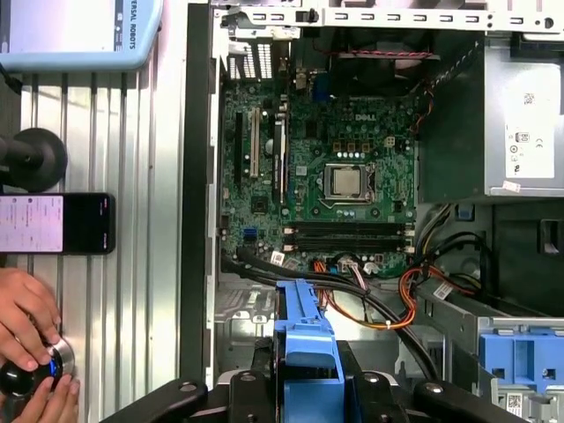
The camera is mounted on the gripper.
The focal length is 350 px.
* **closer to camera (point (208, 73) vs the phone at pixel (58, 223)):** Point (208, 73).
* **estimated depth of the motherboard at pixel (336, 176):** 17.1 inches.
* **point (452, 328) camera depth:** 13.2 inches.
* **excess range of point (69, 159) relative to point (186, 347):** 6.9 inches.
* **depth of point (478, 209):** 17.6 inches.
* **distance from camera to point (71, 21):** 16.8 inches.
